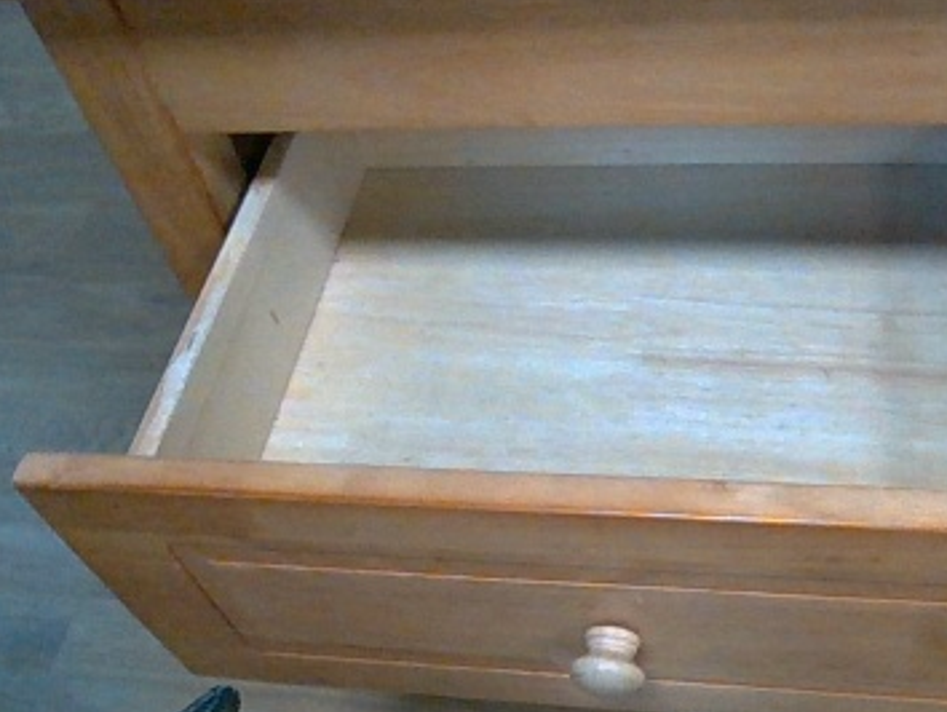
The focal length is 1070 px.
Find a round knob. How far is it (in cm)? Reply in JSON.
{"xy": [608, 670], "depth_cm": 34.1}
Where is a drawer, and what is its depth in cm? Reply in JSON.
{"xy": [793, 410], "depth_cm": 44.0}
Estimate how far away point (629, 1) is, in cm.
34.8
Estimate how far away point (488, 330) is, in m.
0.483
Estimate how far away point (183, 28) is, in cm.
37.8
